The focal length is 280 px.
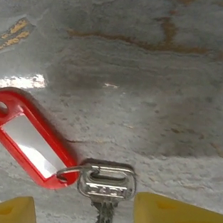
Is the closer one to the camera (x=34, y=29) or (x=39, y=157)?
(x=34, y=29)

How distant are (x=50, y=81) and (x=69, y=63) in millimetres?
10

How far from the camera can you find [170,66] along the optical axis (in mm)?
89

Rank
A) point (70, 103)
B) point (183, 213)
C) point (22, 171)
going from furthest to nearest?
point (22, 171) → point (70, 103) → point (183, 213)

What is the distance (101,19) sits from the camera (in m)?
0.083

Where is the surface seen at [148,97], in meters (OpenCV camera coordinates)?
(0.012, -0.005, 0.096)

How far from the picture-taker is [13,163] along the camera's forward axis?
120mm

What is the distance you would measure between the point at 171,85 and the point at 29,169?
0.065 metres

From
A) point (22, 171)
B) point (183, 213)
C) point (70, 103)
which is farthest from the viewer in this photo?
point (22, 171)

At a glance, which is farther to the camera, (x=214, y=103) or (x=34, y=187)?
(x=34, y=187)

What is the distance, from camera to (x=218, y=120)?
9.9cm

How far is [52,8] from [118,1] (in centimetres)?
2.0

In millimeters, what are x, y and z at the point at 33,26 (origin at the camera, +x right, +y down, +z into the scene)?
(-25, -27, 85)

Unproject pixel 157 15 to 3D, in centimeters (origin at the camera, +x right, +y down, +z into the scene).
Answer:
(1.3, -2.8, 8.1)

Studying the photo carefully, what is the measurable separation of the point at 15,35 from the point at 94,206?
8.2 centimetres

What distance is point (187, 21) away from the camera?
8.1 cm

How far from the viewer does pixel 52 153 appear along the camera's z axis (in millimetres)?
109

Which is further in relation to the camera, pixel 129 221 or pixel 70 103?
pixel 129 221

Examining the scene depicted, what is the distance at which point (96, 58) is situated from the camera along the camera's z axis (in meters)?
0.090

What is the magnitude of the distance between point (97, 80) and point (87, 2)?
2.6 cm

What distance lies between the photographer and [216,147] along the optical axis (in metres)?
0.105

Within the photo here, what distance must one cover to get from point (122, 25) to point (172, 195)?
2.95 inches

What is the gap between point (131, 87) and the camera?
3.72 inches
